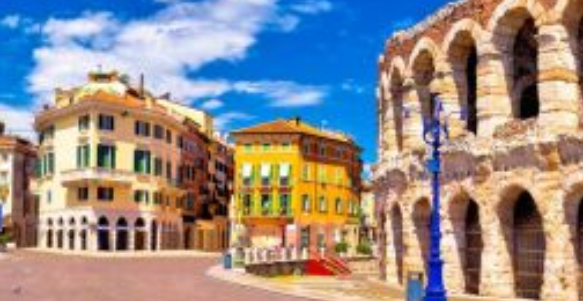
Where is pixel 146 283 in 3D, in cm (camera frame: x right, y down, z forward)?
(-533, 490, 3744)

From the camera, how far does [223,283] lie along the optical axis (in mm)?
39214

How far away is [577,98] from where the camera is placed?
31.4 metres

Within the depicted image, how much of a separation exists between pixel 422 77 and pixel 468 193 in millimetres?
7341

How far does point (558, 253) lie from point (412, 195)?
886 centimetres

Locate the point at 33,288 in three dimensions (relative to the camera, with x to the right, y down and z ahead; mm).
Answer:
(-8487, 4529, 33309)

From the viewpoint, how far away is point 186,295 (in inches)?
1223

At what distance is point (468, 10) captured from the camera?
35.1 metres

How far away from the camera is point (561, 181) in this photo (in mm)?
30341

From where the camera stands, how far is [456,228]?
1397 inches

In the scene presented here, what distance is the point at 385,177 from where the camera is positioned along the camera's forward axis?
42.2m

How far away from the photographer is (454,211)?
3537cm

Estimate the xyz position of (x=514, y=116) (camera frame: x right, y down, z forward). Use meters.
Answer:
(7.43, -1.11, 34.29)

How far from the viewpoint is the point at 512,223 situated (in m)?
33.4

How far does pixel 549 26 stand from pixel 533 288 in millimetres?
8405
